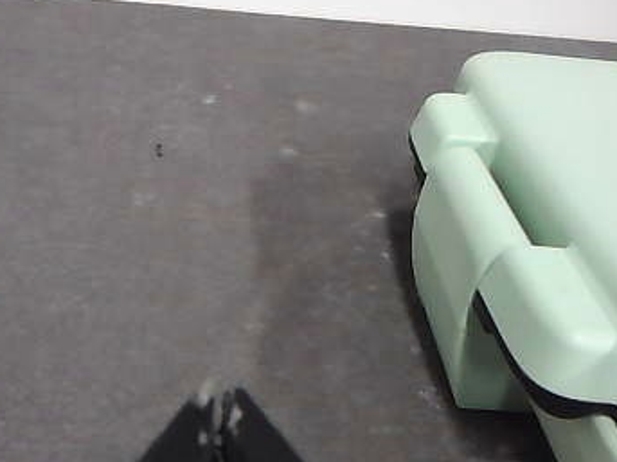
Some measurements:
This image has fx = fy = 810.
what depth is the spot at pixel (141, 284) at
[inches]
13.8
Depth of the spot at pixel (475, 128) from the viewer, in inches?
13.6
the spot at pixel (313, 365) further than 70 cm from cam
No
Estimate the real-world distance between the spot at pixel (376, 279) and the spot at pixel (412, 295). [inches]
0.7
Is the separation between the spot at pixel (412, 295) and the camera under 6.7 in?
No
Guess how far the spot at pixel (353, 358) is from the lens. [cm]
32.9
